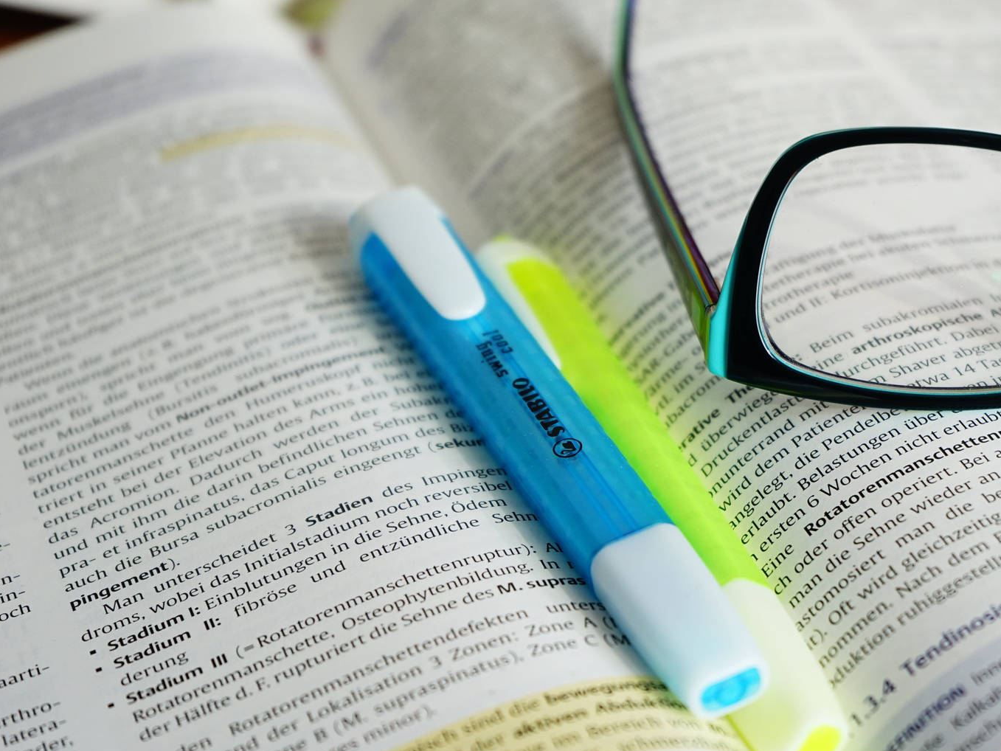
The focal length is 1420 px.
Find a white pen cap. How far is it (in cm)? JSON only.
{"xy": [680, 619], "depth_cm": 19.3}
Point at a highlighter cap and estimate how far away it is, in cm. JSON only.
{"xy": [792, 697], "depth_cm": 19.6}
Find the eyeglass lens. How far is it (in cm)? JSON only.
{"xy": [936, 268], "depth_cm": 24.0}
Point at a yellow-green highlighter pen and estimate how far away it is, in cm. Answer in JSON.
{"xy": [679, 489], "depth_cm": 21.7}
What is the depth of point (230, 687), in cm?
19.2
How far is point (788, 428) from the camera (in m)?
0.222
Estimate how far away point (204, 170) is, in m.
0.269
